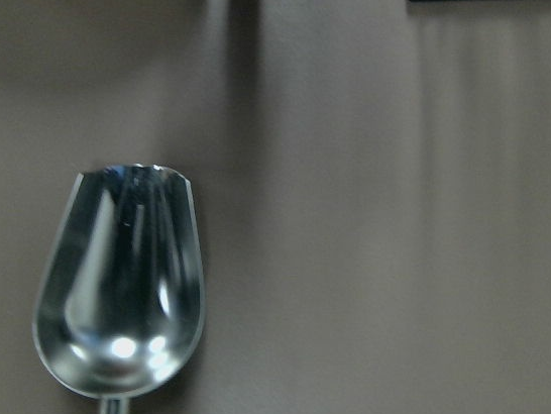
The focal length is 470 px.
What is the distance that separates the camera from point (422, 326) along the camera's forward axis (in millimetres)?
327

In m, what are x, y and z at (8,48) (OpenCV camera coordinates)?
(-0.183, -0.108, 0.324)

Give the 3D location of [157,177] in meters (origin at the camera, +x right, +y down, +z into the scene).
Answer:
(-0.079, -0.020, 0.315)

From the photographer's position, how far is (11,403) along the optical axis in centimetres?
30.7

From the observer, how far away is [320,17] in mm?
340

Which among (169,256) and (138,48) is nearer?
(169,256)

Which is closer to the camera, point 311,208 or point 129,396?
point 129,396

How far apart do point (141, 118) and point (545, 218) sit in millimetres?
299

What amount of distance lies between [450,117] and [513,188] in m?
0.069

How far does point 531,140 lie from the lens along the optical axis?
0.342 metres

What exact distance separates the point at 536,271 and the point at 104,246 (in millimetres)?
301

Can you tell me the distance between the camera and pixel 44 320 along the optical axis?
0.893 ft

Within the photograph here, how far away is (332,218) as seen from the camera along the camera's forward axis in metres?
0.329

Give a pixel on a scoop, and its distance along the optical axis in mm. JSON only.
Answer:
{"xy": [121, 300], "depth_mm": 293}

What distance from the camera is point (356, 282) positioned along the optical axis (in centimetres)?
32.7

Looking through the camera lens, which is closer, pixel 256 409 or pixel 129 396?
pixel 129 396

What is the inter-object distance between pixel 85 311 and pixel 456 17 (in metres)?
0.328

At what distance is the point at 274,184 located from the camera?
0.329m
